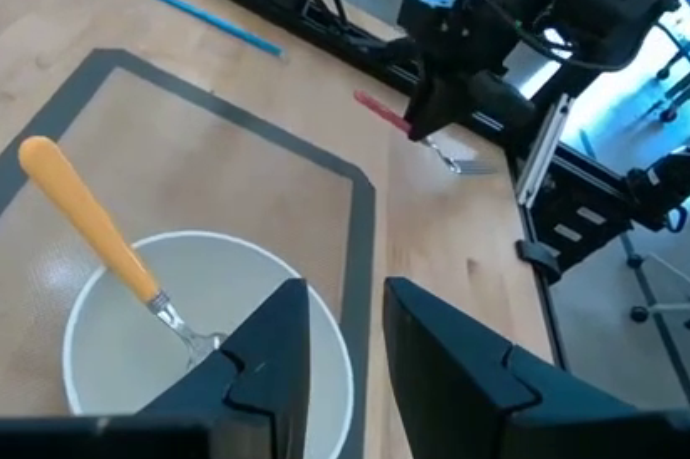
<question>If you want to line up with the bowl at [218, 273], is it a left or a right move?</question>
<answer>The answer is left.</answer>
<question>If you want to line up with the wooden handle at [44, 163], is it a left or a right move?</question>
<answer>The answer is left.</answer>
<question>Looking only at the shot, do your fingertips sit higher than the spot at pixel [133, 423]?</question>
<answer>Yes.</answer>
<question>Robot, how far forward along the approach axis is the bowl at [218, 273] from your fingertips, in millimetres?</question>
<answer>Looks like 193 mm.</answer>
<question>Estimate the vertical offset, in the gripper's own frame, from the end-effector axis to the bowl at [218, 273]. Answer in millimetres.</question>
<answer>Shift 95 mm down.</answer>
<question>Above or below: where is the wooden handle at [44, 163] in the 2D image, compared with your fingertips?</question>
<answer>In the 2D image, the wooden handle at [44, 163] is above the fingertips.</answer>
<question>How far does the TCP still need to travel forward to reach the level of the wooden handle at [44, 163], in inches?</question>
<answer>5.4 in from the fingertips.</answer>
